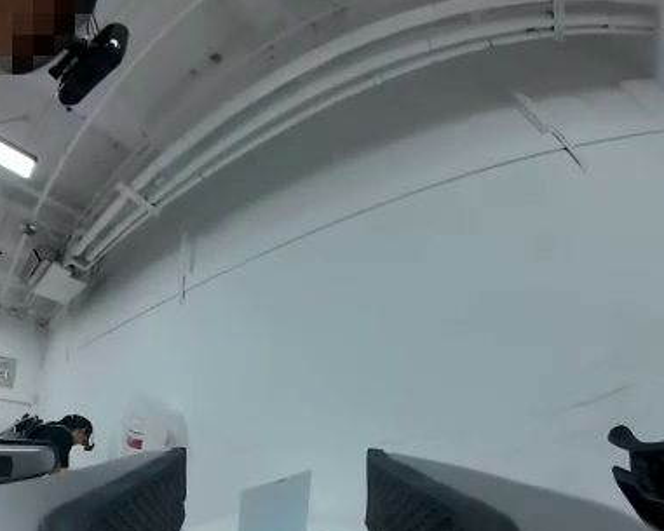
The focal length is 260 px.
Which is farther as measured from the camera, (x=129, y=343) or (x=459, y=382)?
(x=129, y=343)

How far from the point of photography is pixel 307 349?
3.805 ft

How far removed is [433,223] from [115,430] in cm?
257.1

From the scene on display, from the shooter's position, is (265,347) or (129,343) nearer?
(265,347)

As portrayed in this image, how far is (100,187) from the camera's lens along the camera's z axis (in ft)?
6.802

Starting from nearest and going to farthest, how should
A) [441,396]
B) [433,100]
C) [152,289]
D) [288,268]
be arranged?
[441,396], [288,268], [433,100], [152,289]

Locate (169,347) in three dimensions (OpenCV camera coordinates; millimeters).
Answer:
(-1091, 530, 1491)

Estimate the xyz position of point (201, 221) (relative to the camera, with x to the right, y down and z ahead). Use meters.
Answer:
(-1.047, -0.393, 1.999)

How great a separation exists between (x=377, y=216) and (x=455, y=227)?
0.378 m

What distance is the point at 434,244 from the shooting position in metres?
1.193

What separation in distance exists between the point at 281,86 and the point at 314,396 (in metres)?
1.590

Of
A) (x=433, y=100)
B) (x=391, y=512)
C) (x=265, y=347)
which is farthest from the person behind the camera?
(x=433, y=100)

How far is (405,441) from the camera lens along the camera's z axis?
0.844 m

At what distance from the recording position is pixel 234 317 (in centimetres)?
140.0

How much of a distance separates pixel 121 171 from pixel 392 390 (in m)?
2.780

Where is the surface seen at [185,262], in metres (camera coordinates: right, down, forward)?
(-1.111, -0.062, 1.828)

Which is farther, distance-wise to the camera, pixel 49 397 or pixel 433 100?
pixel 49 397

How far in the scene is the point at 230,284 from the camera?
5.023 feet

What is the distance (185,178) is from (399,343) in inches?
64.10

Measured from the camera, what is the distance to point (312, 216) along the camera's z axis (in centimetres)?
154.0

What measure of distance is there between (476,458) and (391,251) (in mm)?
908

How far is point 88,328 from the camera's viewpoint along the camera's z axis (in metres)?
2.137

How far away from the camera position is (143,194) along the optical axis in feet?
5.275
